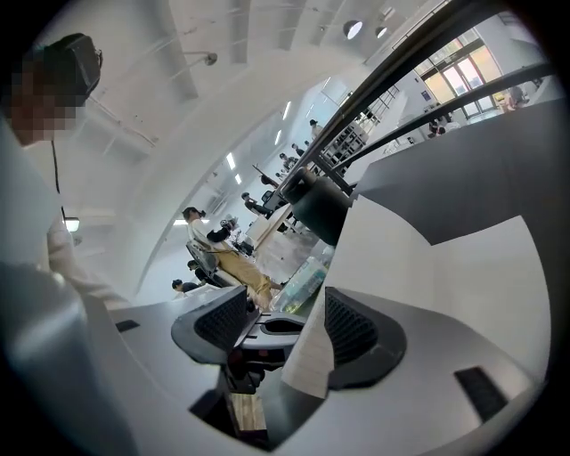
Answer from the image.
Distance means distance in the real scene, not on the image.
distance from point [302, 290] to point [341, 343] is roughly 250 mm
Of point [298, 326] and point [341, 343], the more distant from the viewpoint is point [298, 326].
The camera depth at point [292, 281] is 325 mm.
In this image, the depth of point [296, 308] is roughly 313 mm.
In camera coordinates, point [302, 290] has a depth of 299 mm.
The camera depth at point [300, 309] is 307 mm.
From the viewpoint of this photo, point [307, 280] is 294 mm away.
